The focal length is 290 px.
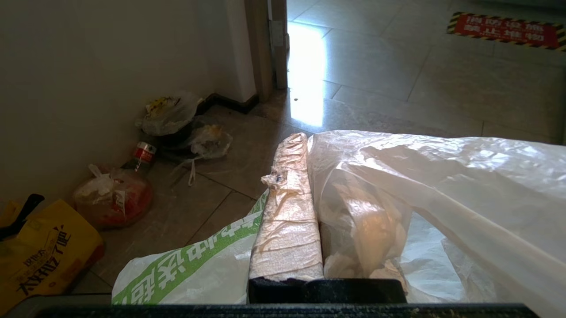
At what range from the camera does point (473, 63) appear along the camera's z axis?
4.786 feet

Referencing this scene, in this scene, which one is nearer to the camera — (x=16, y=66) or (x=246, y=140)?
(x=16, y=66)

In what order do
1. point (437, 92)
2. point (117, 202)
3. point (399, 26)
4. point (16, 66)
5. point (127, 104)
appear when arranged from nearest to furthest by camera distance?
1. point (16, 66)
2. point (117, 202)
3. point (127, 104)
4. point (437, 92)
5. point (399, 26)

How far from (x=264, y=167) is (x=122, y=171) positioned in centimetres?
44.2

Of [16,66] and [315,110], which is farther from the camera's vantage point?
[315,110]

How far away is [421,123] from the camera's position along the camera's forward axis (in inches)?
44.70

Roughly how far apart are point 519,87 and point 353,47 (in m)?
0.829

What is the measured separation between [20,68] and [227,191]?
0.597 meters

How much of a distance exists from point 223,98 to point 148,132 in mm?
430

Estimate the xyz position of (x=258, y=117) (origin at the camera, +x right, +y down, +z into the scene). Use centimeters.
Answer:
(-10.8, -18.3, 120.5)

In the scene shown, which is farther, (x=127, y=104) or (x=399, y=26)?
(x=399, y=26)

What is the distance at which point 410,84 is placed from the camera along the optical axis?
4.411ft

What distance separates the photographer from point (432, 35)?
171.3 cm

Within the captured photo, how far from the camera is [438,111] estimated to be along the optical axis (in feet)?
3.879

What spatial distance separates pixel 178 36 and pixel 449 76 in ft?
4.054

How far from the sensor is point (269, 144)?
1.087m

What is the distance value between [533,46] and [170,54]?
6.206ft

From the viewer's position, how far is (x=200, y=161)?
1.031 metres

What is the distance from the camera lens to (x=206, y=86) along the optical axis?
47.00 inches

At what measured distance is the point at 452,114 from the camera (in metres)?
1.169

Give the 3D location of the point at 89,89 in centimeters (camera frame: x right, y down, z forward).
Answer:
(-54.5, -20.0, 79.4)

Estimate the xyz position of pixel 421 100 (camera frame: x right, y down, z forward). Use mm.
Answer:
(607, -268, 1248)

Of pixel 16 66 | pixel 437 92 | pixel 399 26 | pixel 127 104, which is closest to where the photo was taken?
pixel 16 66
